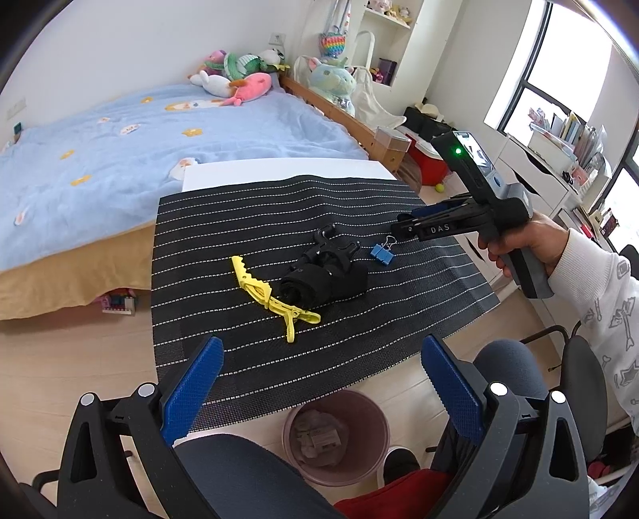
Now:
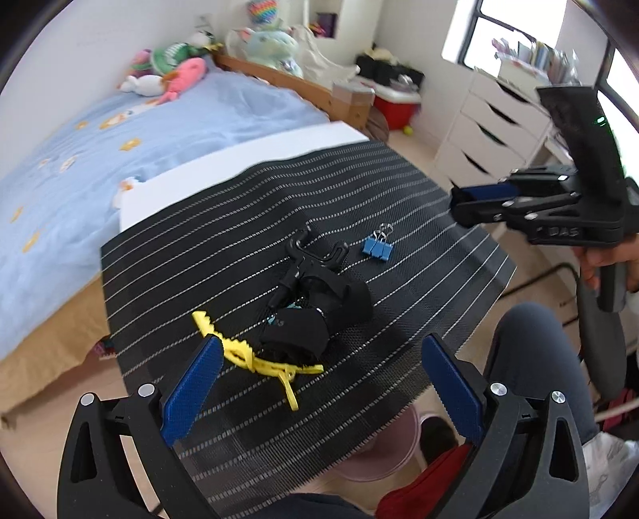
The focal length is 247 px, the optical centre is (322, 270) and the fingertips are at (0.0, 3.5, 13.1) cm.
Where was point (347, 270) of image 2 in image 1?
[355, 262]
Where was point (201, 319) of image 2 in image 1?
[238, 262]
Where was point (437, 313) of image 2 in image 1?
[420, 312]
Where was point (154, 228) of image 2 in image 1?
[211, 197]
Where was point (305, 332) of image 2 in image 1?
[316, 281]
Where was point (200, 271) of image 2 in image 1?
[243, 234]
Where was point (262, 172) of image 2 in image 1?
[306, 181]
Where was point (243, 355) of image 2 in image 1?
[263, 292]
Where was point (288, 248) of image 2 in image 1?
[315, 235]
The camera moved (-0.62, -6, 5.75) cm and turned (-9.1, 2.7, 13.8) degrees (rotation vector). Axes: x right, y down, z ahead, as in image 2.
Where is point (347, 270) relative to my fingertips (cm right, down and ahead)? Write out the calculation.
Match in image 1: (355, 262)
Lens distortion: small
With the camera's turn undone = (355, 262) rotated by (9.1, -2.7, -13.8) degrees = (336, 216)
Disparity in y = 216 − 270 = -54 px
Pixels from centre = 216 − 270 = -54 px
Depth = (focal length × move down − pixels from centre × move ahead) / disparity = (247 × (-6) − (-54) × 5.75) / (-54) = (-1482 − (-310.5)) / (-54) = -1171.5 / (-54) = 21.7 cm
Right of the camera = (x − centre x) × depth / focal length = (347 − 322) × 21.7 / 247 = 2.2 cm
Down from the camera = (y − centre y) × depth / focal length = (270 − 270) × 21.7 / 247 = 0.0 cm
From the fingertips = (right, down, depth) − fingertips = (2.2, 0.0, 21.7) − (0.0, 3.5, 13.1) = (2.2, -3.5, 8.6) cm
Is that point where the fingertips would close? no
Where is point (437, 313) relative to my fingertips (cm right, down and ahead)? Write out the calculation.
Match in image 1: (420, 312)
Lens distortion: small
With the camera's turn undone = (420, 312) rotated by (9.1, -2.7, -13.8) degrees = (409, 250)
Disparity in y = 250 − 313 = -63 px
Pixels from centre = 250 − 270 = -20 px
Depth = (focal length × move down − pixels from centre × move ahead) / disparity = (247 × (-6) − (-20) × 5.75) / (-63) = (-1482 − (-115)) / (-63) = -1367 / (-63) = 21.7 cm
Right of the camera ≈ 11.1 cm
Down from the camera ≈ 4.1 cm
From the fingertips = (right, down, depth) − fingertips = (11.1, 4.1, 21.7) − (0.0, 3.5, 13.1) = (11.1, 0.6, 8.6) cm
Is that point where the fingertips would close? no
